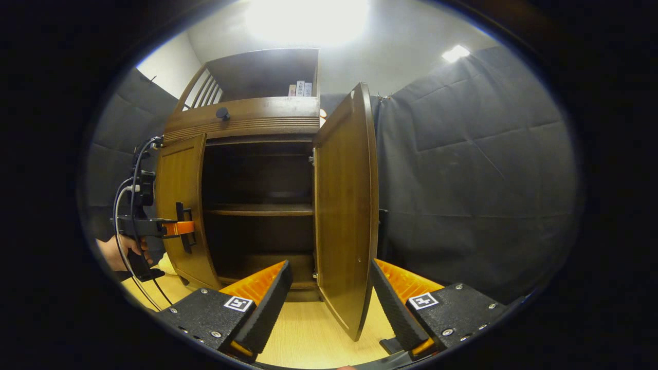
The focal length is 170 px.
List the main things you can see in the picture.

Cabinet, gripper jaws, hand, dark sheets, ceiling light

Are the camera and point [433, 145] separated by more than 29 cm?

yes

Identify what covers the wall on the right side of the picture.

It is a dark grey sheet of fabric or similar material.

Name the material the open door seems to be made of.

Brown wood

